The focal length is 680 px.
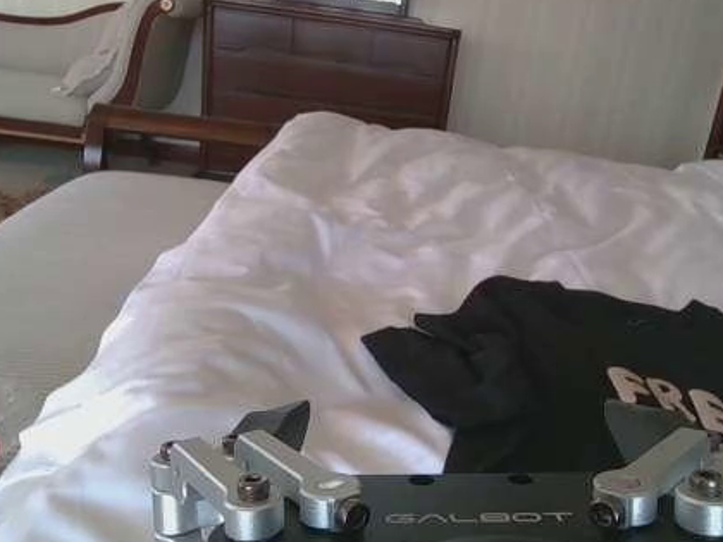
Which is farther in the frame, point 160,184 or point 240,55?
point 240,55

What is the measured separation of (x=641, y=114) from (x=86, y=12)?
2907 millimetres

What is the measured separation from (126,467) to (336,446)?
0.155m

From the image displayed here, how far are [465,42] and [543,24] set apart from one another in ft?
1.364

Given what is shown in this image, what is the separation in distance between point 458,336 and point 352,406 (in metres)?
0.128

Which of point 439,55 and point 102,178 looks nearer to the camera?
point 102,178

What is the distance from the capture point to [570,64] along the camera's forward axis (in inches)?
138.34

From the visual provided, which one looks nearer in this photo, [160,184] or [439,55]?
[160,184]

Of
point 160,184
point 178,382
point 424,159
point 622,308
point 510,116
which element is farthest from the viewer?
point 510,116

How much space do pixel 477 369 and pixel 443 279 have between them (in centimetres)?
24.5

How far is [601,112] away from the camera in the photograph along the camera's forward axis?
141.69 inches

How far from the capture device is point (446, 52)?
10.055 feet

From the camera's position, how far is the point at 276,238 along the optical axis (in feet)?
2.465

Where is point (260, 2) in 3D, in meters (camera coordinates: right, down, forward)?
(-0.441, -1.192, 3.026)

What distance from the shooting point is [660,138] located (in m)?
3.643

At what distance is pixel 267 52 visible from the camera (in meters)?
3.063

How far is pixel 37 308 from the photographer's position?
3.222ft

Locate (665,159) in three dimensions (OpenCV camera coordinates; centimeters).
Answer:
(171.9, -63.4, 368.3)

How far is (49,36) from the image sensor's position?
3388mm

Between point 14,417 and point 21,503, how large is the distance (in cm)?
35.2

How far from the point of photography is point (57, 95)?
294.3 cm

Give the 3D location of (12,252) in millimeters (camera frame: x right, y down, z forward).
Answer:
(-570, -32, 1162)

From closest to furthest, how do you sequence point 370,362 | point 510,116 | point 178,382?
1. point 178,382
2. point 370,362
3. point 510,116
